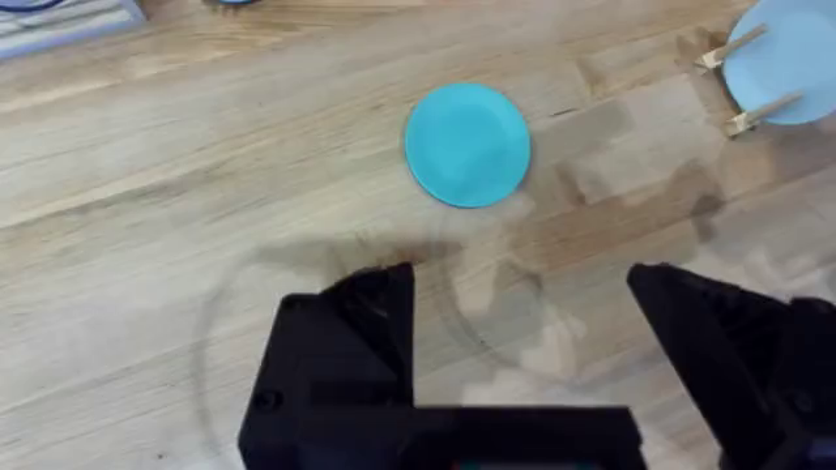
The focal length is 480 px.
(1) How far should the jaws open to grab the light-blue plate @ (465, 137)? A rough figure will do. Use a full sentence.
Solution: The physical width of the light-blue plate @ (465, 137) comes out to 117 mm.
(2) Checking: how far is the light-blue plate @ (465, 137) from my camera right now? A rough figure will do. Use a full sentence.
Solution: In camera coordinates, the light-blue plate @ (465, 137) has a depth of 432 mm.
